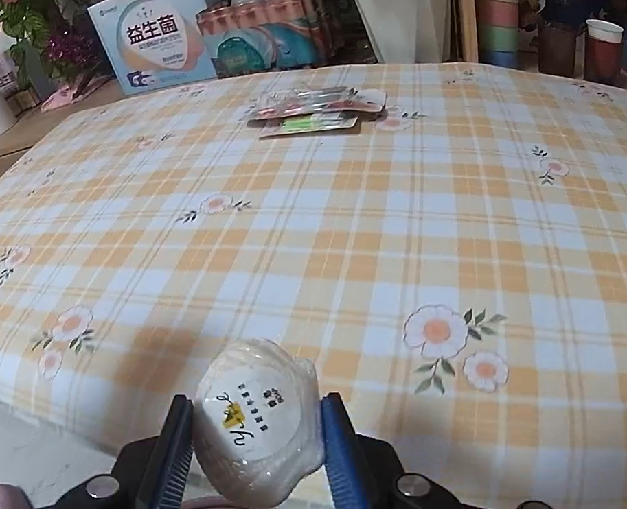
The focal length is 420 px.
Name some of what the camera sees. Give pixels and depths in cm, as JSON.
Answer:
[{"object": "checked table", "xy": [394, 249], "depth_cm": 30.0}, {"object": "white wrapped round packet", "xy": [257, 413], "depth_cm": 11.1}]

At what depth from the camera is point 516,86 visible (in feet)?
1.64

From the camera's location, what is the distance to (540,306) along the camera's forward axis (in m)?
0.24

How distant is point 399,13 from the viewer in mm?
563

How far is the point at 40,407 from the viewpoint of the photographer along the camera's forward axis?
254 mm

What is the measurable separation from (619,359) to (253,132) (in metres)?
0.43

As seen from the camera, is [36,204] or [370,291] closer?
[370,291]

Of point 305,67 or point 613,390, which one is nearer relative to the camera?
point 613,390

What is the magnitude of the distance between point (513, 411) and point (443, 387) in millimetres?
42

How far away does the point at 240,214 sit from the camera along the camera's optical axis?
36.1 cm

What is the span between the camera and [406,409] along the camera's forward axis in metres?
0.21

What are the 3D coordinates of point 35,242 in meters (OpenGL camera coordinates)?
(-0.309, 0.022, -0.403)

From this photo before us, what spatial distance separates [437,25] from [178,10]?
0.47m

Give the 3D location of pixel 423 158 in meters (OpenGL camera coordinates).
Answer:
(0.104, 0.091, -0.385)

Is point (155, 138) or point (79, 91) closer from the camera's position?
point (155, 138)

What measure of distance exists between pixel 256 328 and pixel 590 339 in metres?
0.22

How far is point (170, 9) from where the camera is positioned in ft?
2.26

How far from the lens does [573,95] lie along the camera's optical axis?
1.565 feet
